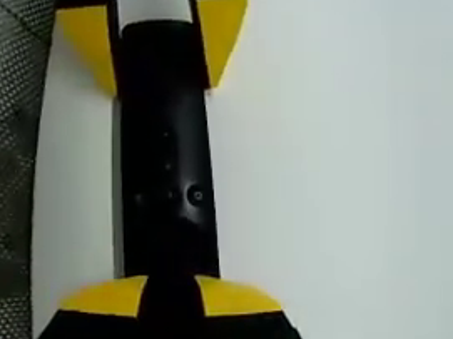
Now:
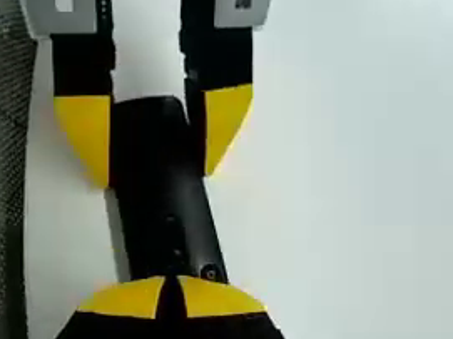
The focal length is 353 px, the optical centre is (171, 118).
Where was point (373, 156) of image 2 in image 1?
[396, 83]
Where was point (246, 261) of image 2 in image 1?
[242, 174]
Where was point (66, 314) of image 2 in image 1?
[66, 211]
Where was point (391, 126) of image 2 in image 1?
[421, 55]
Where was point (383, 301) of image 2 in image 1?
[391, 240]
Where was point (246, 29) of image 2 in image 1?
out of view
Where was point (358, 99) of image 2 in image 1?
[384, 24]
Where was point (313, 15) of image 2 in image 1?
out of view
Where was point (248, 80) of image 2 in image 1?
out of view
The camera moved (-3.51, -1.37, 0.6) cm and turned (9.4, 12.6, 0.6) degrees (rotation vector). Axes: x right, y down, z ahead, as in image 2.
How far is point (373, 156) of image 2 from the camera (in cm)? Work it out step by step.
Same point in image 1: (396, 83)
Lens distortion: too large to triangulate
Depth by eye ≈ 18.5 cm
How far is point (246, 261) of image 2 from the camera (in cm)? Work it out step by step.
Same point in image 1: (242, 174)
Lens distortion: too large to triangulate
Depth by eye ≈ 14.6 cm
